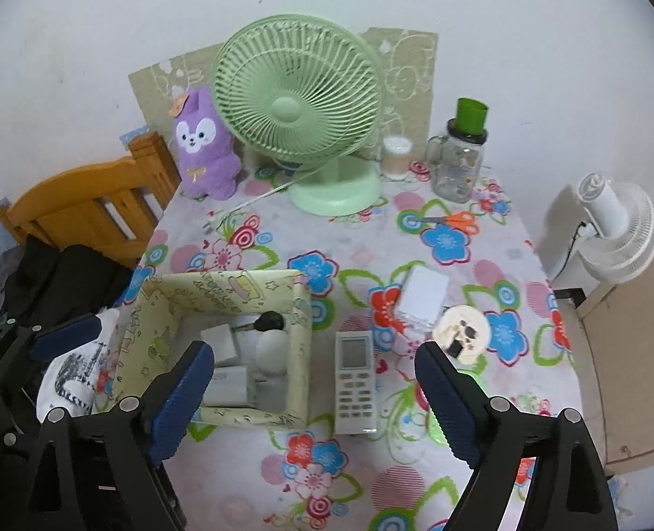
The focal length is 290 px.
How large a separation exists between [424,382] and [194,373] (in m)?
0.09

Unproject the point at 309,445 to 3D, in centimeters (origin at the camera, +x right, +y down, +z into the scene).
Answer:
(-1.7, 19.8, 26.9)

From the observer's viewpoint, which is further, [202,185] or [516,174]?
[516,174]

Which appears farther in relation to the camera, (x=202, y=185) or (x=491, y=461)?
(x=202, y=185)

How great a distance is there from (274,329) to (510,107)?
0.62 metres

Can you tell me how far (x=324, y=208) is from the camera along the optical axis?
0.48 m

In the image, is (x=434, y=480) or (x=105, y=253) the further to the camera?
(x=105, y=253)

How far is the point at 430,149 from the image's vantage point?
46.2 centimetres

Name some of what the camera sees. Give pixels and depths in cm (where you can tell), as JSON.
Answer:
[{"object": "glass mug-jar", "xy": [458, 164]}, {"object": "white card box", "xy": [423, 296], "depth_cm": 34.2}, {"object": "white floor fan", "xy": [618, 234]}, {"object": "small lidded jar", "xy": [396, 157], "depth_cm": 48.8}]

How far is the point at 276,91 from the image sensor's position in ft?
0.88

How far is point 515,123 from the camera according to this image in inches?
18.56

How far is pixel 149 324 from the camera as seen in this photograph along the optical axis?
290mm

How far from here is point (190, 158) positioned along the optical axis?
46.1cm

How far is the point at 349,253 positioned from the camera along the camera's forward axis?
0.43m

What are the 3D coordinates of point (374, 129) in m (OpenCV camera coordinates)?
(0.061, -0.173, 0.330)

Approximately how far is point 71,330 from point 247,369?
20.1cm

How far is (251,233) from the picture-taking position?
1.525 feet

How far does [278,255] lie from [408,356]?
9.44 inches
